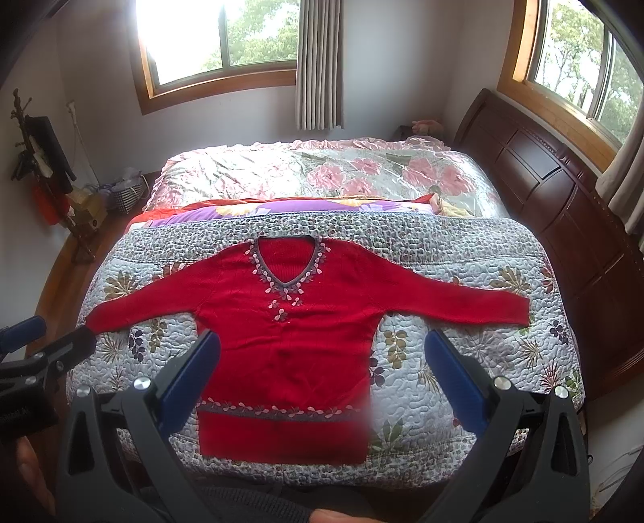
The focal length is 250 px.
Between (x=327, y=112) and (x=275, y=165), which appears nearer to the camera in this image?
(x=275, y=165)

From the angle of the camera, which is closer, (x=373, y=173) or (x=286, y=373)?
(x=286, y=373)

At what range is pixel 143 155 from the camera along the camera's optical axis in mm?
1804

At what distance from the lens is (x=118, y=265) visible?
619mm

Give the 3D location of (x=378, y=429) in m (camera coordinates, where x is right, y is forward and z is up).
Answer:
(0.113, 0.410, -0.334)

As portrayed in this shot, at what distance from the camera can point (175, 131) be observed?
1714 millimetres

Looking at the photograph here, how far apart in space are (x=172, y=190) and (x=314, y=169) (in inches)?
33.65

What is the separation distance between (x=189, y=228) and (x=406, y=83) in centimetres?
199.1

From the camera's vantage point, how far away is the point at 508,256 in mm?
598

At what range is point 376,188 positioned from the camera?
1.17 metres

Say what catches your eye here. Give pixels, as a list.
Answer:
- dark wooden headboard (564, 193)

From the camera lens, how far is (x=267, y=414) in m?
0.43

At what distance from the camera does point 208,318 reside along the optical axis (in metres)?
0.55

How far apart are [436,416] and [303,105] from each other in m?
2.04

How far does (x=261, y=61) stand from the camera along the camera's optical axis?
4.783ft

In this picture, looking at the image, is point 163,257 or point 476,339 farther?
point 163,257

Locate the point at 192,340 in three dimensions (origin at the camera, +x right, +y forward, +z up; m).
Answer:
(-0.318, 0.520, -0.184)

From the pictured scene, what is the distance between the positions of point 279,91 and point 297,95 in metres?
0.19
